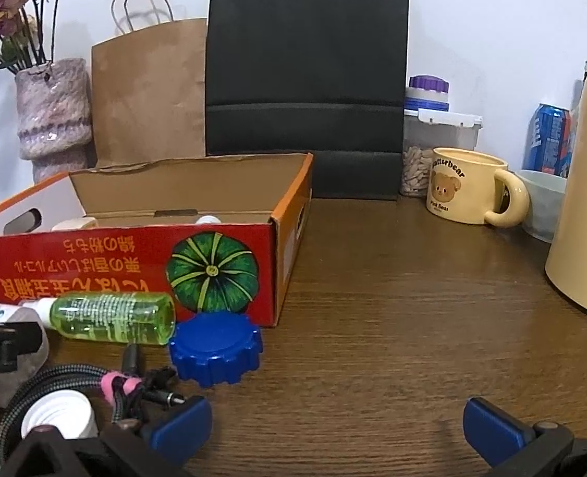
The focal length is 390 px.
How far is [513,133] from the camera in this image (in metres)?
0.570

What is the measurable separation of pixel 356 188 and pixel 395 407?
1.196ft

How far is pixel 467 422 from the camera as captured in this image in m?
0.115

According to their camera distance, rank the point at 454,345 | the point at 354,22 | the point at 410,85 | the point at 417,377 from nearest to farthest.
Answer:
the point at 417,377 < the point at 454,345 < the point at 354,22 < the point at 410,85

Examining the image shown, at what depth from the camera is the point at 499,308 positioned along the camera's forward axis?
0.846 ft

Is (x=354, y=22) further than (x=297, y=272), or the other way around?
(x=354, y=22)

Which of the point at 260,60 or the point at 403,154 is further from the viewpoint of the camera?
the point at 403,154

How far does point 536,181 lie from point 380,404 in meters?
0.403

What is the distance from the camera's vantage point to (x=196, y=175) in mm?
445

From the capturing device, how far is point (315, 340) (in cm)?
23.2

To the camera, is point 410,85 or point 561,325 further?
point 410,85

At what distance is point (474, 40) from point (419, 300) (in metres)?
0.488

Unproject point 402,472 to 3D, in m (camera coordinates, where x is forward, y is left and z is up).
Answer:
(0.139, -0.045, -0.099)

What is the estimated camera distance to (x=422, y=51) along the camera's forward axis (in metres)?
0.538

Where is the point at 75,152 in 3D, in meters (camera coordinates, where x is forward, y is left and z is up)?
(0.553, 0.356, 0.154)

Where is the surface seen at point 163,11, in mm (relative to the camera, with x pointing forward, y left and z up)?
(536, 219, 381)

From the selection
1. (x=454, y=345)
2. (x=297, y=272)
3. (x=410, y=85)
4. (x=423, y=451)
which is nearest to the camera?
(x=423, y=451)

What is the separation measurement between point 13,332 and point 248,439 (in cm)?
13.8

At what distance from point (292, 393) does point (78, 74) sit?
1.933 ft

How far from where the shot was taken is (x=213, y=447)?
0.157 meters

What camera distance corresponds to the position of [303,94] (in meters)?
0.472

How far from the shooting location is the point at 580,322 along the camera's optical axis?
0.235 metres

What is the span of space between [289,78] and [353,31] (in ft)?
0.332
